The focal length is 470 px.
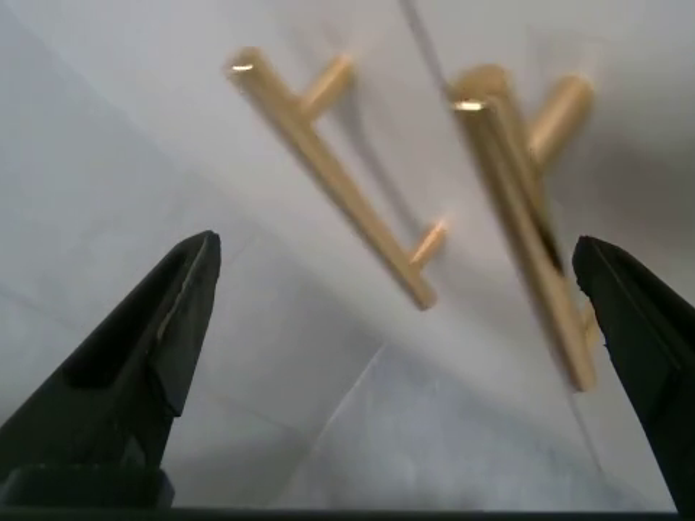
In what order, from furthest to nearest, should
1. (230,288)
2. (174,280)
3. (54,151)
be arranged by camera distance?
(230,288)
(54,151)
(174,280)

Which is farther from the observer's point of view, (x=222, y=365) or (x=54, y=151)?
(x=222, y=365)

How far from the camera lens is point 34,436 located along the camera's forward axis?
0.218 ft

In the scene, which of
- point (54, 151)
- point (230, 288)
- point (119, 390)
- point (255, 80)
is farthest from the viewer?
point (230, 288)

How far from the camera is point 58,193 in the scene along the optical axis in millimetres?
463

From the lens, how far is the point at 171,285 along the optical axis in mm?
96

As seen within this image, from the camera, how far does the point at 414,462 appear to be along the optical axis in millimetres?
744

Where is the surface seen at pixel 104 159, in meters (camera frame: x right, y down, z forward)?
(-0.240, -0.100, 0.475)

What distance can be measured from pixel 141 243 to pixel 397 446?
508 millimetres

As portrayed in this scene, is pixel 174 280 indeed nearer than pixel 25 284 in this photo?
Yes

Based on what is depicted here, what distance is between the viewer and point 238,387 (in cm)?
70.7

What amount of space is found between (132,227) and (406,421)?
1.707ft

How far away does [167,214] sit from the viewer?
54.2cm

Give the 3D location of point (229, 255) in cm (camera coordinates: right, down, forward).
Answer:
(-15.2, -0.7, 61.7)

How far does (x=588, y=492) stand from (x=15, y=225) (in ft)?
2.39

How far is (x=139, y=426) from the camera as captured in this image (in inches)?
3.17

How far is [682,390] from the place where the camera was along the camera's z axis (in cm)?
7.8

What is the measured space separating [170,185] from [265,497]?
1.931ft

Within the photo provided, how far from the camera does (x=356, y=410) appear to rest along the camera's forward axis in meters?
0.84

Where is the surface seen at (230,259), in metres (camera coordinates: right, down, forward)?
(-0.151, -0.001, 0.622)

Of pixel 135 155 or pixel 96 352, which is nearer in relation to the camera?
pixel 96 352

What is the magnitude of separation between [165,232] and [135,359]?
0.50m
